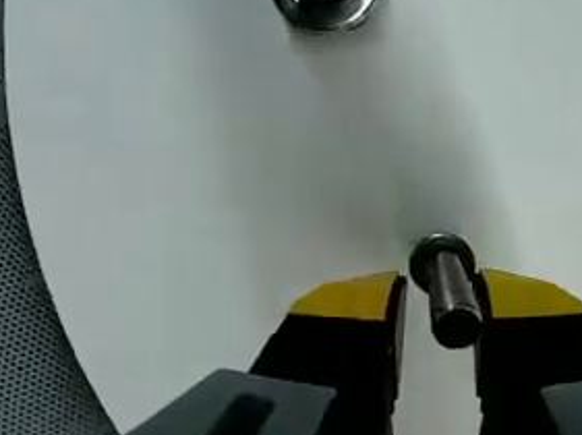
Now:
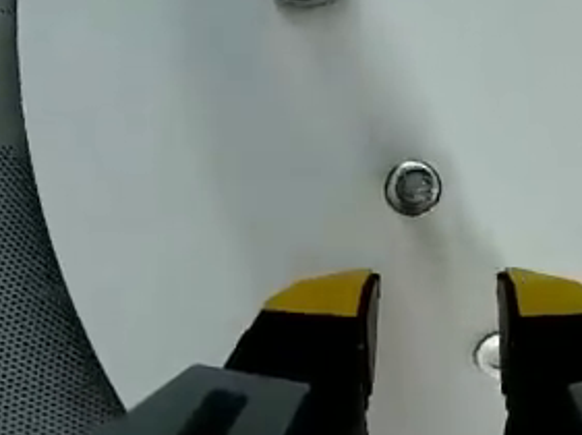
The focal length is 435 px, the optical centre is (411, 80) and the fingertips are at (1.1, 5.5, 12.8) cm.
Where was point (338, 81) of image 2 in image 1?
[361, 106]
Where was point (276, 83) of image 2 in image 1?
[288, 108]
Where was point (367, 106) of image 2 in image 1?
[397, 127]
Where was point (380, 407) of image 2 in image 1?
[404, 412]
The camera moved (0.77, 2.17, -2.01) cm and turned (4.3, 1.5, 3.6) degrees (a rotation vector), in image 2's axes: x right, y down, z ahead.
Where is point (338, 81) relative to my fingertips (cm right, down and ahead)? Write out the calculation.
In image 1: (361, 106)
Lens distortion: small
Corrected for the turn = (361, 106) rotated by (-4.3, -1.5, -3.6) degrees = (352, 143)
Parallax in y = 143 - 81 = 62 px
Pixels from centre = 143 - 80 = 63 px
Depth = (focal length * move down - pixels from centre * move ahead) / parallax = (435 * 2.17 - 63 * (-2.01)) / 62 = (943.95 - (-126.63)) / 62 = 1070.58 / 62 = 17.3 cm
Right of the camera = (x - centre x) * depth / focal length = (338 - 411) * 17.3 / 435 = -2.9 cm
Down from the camera = (y - centre y) * depth / focal length = (81 - 80) * 17.3 / 435 = 0.0 cm
Offset = (right, down, depth) - fingertips = (-2.9, 0.0, 17.3) - (1.1, 5.5, 12.8) = (-4.0, -5.5, 4.5) cm
Is that point where the fingertips would close? no
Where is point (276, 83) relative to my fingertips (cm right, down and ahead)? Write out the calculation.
In image 1: (288, 108)
Lens distortion: small
Corrected for the turn = (288, 108) rotated by (-4.3, -1.5, -3.6) degrees = (278, 150)
Parallax in y = 150 - 83 = 67 px
Pixels from centre = 150 - 80 = 70 px
Depth = (focal length * move down - pixels from centre * move ahead) / parallax = (435 * 2.17 - 70 * (-2.01)) / 67 = (943.95 - (-140.7)) / 67 = 1084.65 / 67 = 16.2 cm
Right of the camera ~ -5.2 cm
Down from the camera ~ 0.1 cm
Offset = (right, down, depth) - fingertips = (-5.2, 0.1, 16.2) - (1.1, 5.5, 12.8) = (-6.3, -5.4, 3.4) cm
Is that point where the fingertips would close? no
